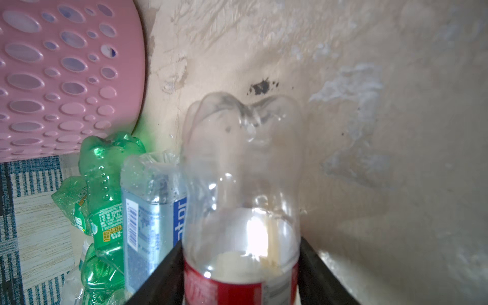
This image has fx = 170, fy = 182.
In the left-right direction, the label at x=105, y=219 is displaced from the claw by 122 millimeters left.
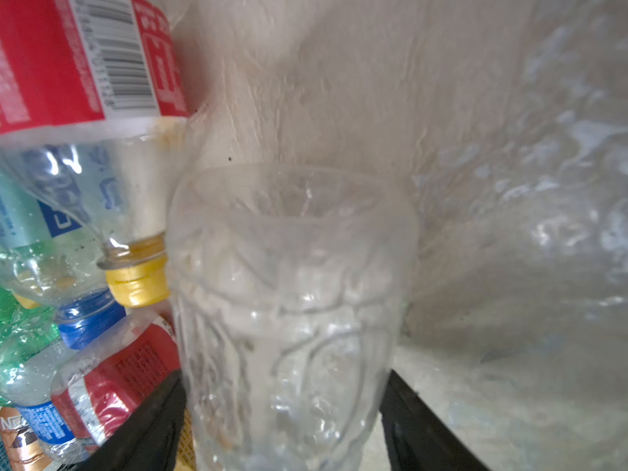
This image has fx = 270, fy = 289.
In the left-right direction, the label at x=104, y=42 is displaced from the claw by 46 millimeters left.
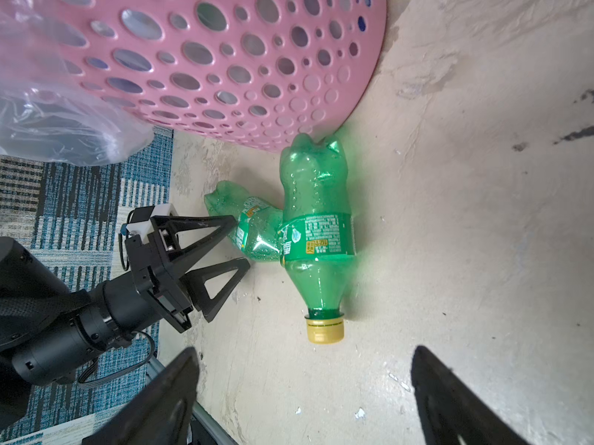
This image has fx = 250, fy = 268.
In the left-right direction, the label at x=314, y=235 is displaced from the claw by 10 millimeters right.
